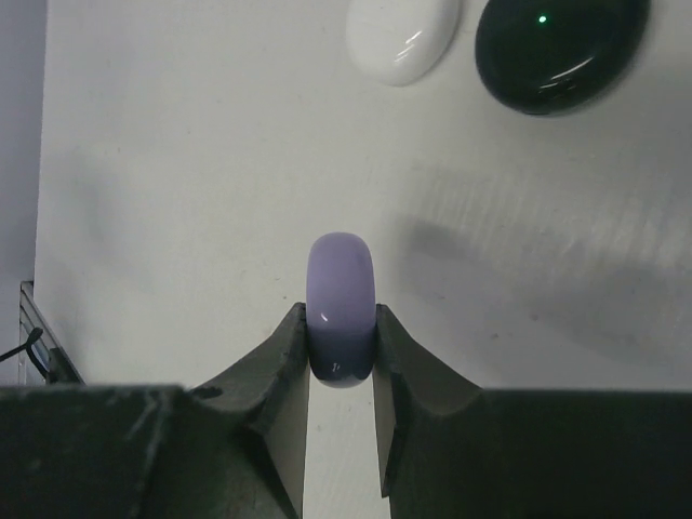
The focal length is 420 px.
(1) How far is pixel (44, 226) located from pixel (387, 180) in cm?
Solution: 59.5
(2) Is pixel (214, 150) more distant from the camera than 10 centimeters? (Y/N)
Solution: Y
(3) distance from camera to pixel (425, 319) in cm?
Solution: 17.6
(4) I need to know which is nearer the camera, pixel (616, 115) or pixel (414, 393).
Solution: pixel (414, 393)
